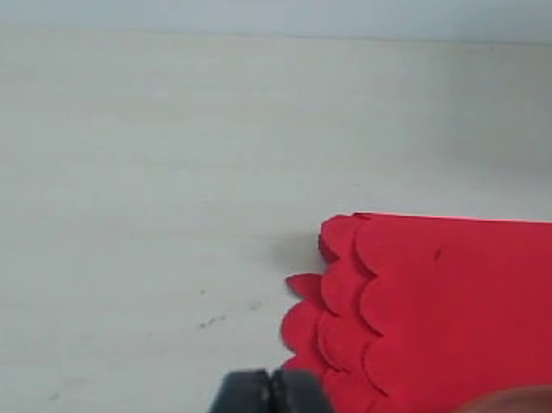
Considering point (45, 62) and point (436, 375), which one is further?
point (45, 62)

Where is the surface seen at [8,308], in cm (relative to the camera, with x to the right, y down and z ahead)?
(-12.7, 4.9, 37.0)

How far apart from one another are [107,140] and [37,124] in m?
0.051

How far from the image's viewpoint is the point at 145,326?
364 millimetres

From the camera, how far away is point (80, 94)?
1.790ft

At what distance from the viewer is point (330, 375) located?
338 millimetres

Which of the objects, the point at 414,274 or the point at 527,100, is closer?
the point at 414,274

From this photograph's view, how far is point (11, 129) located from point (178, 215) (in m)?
0.144

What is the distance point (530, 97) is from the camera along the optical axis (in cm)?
57.0

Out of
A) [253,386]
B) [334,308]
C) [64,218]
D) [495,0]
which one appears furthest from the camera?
[495,0]

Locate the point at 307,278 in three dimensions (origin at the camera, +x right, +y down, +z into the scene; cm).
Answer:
(1.6, 3.6, 39.2)

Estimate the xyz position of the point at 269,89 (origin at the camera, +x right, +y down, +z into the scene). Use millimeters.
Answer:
(-5, -84, 564)

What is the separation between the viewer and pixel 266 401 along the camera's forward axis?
10.2 cm

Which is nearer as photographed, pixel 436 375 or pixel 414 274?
pixel 436 375

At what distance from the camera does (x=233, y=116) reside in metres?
0.530

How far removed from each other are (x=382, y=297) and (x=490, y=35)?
1.127ft

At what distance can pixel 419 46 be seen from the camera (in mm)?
637

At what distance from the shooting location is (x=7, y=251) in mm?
404

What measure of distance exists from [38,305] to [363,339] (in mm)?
154

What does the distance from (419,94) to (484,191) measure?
0.123 m

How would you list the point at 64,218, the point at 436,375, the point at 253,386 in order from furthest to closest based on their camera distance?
1. the point at 64,218
2. the point at 436,375
3. the point at 253,386

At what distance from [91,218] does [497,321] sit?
22.0cm

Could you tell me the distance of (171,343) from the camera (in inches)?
13.98
